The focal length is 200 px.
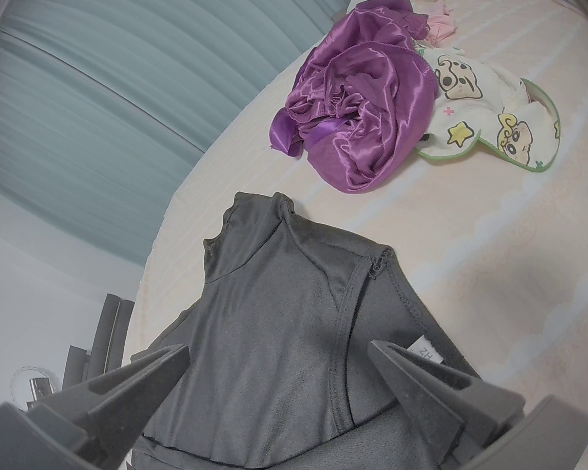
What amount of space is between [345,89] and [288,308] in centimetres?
23.3

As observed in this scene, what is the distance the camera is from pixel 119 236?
1636 mm

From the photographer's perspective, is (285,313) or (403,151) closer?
(403,151)

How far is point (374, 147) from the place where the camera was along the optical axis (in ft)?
0.523

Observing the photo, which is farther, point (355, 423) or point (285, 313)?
point (285, 313)

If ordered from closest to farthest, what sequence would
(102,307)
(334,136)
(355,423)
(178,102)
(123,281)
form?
(355,423) → (334,136) → (178,102) → (102,307) → (123,281)

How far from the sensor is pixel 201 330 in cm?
23.3

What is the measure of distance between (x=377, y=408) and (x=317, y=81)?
12.55 inches

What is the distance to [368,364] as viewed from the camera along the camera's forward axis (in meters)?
0.112

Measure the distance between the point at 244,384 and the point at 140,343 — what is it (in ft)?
1.647

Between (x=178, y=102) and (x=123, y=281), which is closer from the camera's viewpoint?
(x=178, y=102)

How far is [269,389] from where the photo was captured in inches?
5.47

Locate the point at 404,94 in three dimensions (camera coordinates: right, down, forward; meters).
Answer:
(0.092, -0.114, 0.131)

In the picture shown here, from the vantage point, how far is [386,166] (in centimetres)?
15.9

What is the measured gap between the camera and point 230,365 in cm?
17.8

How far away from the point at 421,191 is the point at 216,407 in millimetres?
293

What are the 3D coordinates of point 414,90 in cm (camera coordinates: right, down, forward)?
(9.7, -11.4, 12.4)

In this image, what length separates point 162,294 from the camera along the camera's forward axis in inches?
17.24

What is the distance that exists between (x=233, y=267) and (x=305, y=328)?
14.2cm

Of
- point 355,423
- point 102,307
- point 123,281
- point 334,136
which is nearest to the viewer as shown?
point 355,423

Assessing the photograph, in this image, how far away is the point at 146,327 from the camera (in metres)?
0.429

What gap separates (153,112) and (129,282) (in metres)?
1.865

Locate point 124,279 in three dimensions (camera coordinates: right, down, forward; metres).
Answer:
(-1.965, 0.495, 1.744)
